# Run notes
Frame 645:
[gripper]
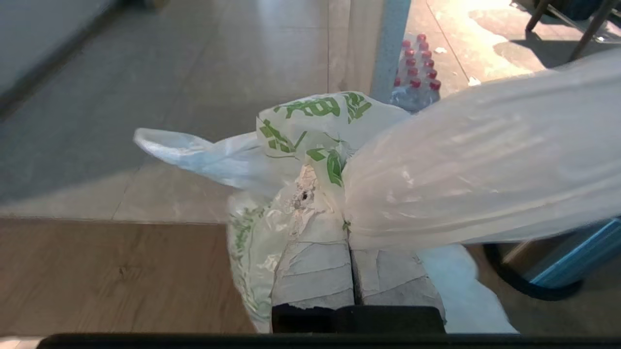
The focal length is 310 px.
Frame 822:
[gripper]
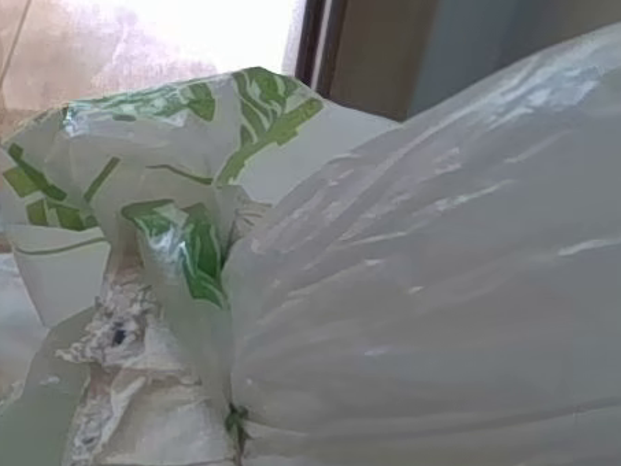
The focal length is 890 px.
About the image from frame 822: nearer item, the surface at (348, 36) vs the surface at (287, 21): surface at (348, 36)
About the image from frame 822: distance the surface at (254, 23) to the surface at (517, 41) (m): 0.65
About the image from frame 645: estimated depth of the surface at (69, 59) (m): 1.45
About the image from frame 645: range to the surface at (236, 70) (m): 1.41
